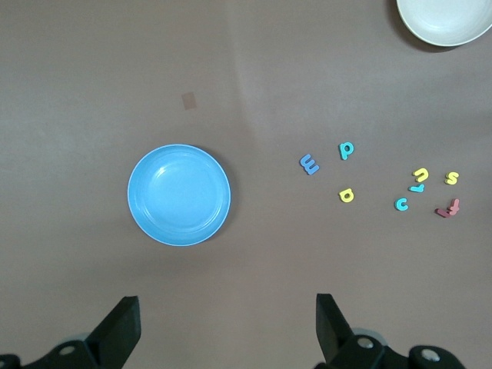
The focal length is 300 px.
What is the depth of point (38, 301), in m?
0.63
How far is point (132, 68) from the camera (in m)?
0.56
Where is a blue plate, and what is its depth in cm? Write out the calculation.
Position in the image: (178, 184)
Opposite edges: (127, 195), (230, 195)
Size in pixels = 230 - 127 = 103 px
Physical size ≈ 19.7 cm
Depth = focal length * physical size / size in pixels = 300 * 19.7 / 103 = 57.4 cm
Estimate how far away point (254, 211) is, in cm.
59.8
